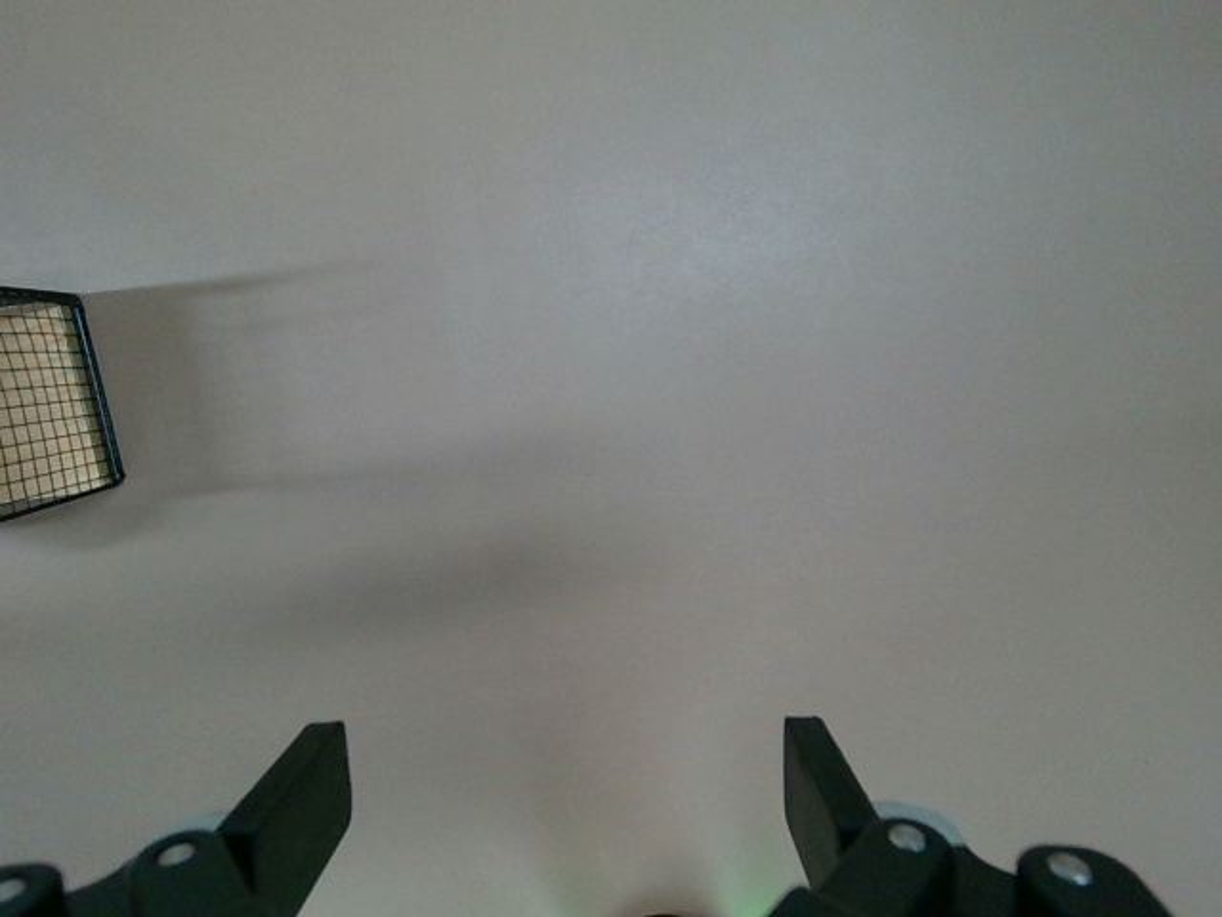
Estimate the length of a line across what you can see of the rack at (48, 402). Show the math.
Actual size ~ 16.9 cm
Edge pixels: (62, 293), (62, 503)
Size in the image = 503 - 293 = 210 px
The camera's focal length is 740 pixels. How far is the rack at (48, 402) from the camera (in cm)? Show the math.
Depth = focal length * actual size / size in the image = 740 * 16.9 / 210 = 59.6 cm
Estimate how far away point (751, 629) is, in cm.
65.1
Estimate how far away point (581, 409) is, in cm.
61.4
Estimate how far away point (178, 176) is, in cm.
57.9
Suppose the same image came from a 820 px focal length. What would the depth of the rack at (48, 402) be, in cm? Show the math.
Depth = focal length * actual size / size in the image = 820 * 16.9 / 210 = 66.0 cm
